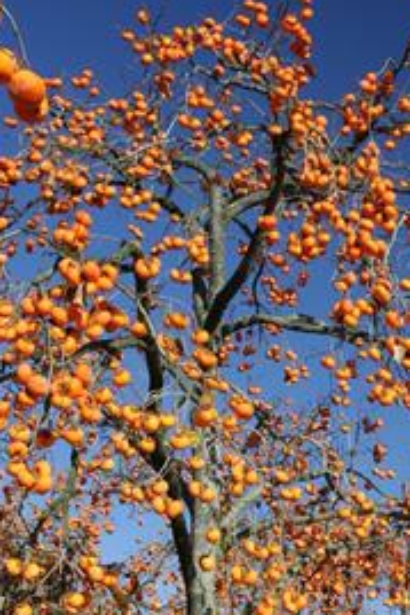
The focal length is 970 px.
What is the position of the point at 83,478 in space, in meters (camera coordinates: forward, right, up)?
(6.88, -0.86, -1.20)

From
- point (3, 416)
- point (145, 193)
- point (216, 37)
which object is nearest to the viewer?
point (3, 416)

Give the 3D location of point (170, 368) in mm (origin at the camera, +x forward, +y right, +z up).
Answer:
(6417, -222, -400)

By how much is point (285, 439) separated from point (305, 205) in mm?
1937

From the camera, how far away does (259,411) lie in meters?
8.70

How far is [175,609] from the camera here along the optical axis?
14.2 m

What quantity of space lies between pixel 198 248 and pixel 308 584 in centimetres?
381

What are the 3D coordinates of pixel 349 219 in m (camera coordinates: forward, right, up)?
(6.94, 1.02, 0.61)

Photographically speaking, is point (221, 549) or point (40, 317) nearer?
point (40, 317)

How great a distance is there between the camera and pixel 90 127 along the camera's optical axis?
27.3ft

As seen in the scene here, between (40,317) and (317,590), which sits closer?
(40,317)

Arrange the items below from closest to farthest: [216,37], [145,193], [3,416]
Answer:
[3,416], [145,193], [216,37]

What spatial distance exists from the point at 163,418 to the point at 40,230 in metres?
2.45

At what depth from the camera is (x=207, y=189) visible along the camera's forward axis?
9.40 metres

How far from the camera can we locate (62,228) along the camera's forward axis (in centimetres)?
619

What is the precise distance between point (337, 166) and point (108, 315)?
10.2 ft

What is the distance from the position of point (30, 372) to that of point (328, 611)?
5.67 meters

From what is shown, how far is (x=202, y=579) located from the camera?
304 inches

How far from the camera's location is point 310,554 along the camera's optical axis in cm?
712

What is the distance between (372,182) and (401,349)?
4.13 feet

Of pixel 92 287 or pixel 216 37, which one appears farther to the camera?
pixel 216 37

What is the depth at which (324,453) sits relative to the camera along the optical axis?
7.53 meters

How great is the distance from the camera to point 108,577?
5848mm
